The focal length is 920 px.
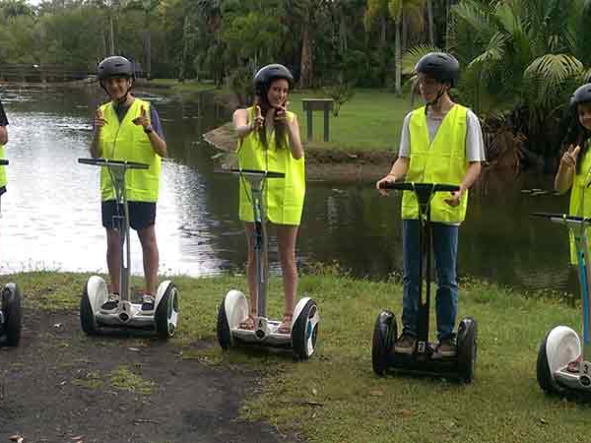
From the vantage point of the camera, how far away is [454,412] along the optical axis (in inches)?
213

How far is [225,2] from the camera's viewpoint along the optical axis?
61235 mm

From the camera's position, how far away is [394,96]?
5046cm

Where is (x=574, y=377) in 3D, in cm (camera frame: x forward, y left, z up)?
(557, -168, -94)

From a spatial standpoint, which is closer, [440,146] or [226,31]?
[440,146]

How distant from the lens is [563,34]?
2188cm

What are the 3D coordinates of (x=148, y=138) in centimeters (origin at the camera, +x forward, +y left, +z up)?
(677, 108, 61)

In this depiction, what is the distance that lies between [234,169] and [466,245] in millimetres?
9499

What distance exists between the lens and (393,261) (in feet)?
45.6

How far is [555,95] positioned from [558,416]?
1741 centimetres

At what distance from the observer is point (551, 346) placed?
5.66m

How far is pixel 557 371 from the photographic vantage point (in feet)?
18.5

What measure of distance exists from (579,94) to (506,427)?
1980 mm

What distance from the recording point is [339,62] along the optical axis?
199 ft

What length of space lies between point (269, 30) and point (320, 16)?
17.2 feet

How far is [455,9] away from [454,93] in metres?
2.05

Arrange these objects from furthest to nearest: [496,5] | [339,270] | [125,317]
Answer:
[496,5] > [339,270] > [125,317]

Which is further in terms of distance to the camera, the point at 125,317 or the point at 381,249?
the point at 381,249

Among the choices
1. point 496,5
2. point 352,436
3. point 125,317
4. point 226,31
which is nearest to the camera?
point 352,436

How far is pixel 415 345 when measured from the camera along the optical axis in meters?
5.93

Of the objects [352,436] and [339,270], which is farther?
[339,270]

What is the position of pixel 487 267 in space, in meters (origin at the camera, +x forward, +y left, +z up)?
(13.59, -2.81, -0.67)

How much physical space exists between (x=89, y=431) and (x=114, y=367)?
107 cm
